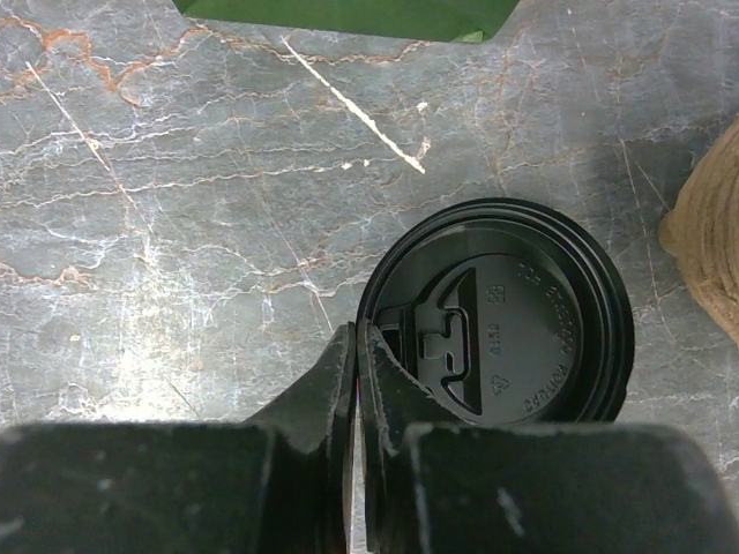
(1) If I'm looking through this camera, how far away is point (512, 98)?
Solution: The estimated depth of point (512, 98) from the camera is 18.2 centimetres.
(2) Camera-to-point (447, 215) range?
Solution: From the look of it, point (447, 215) is 16.2 centimetres from the camera.
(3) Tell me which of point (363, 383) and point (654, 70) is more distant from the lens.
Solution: Of point (363, 383) and point (654, 70), the camera is farther from point (654, 70).
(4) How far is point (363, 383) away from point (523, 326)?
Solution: Straight-line distance, point (363, 383) to point (523, 326): 8.9 centimetres.
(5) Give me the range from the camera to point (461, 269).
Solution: The depth of point (461, 269) is 16.7 centimetres.
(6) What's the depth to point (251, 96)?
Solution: The camera is separated from point (251, 96) by 17.6 centimetres.
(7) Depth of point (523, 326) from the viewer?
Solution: From the look of it, point (523, 326) is 17.0 centimetres from the camera.
